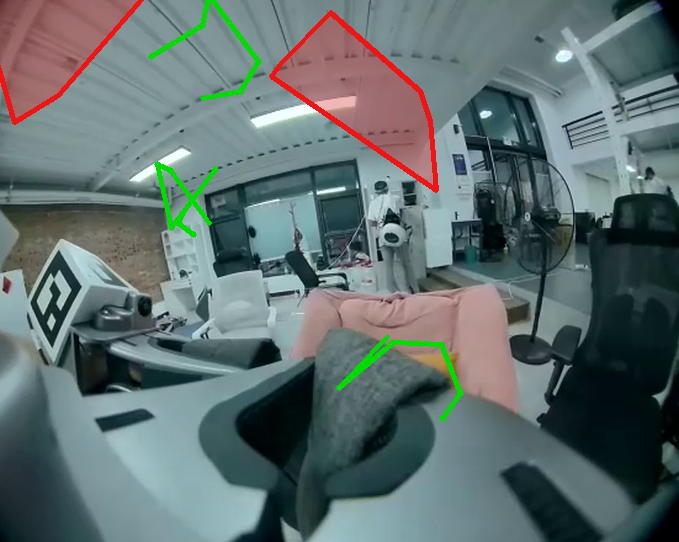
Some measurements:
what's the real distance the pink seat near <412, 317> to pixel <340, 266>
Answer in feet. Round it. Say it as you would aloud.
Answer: Ten feet
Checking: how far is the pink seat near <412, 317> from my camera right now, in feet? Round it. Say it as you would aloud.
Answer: Two feet
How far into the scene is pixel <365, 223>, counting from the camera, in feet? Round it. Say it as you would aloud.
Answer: Thirteen feet
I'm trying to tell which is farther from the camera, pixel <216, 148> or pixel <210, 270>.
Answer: Pixel <210, 270>
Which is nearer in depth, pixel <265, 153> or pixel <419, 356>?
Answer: Pixel <419, 356>
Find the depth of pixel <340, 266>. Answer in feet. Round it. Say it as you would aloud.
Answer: Twelve feet
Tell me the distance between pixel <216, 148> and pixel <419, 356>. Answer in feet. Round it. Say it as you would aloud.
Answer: Thirteen feet
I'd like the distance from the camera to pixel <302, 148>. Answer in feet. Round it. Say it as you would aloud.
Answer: Eleven feet
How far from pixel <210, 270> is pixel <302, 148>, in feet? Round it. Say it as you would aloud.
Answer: Eleven feet
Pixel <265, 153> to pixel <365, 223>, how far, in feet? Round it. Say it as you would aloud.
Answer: Eight feet
